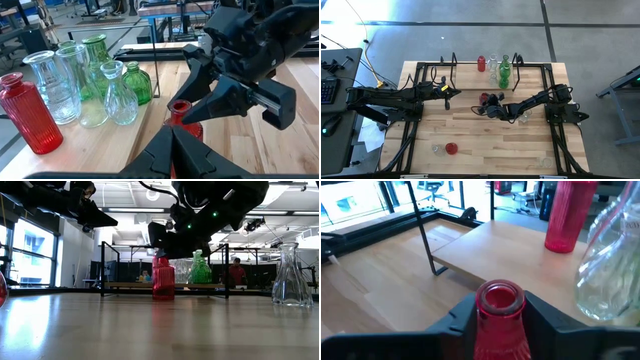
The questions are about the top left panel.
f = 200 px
1. Need the tall red vase at column 27, row 113's length. Measure in centimetres. A rough figure will do.
14 centimetres
2. Distance of the tall red vase at column 27, row 113 from the lens (centimetres)? A rough figure will do.
29 centimetres
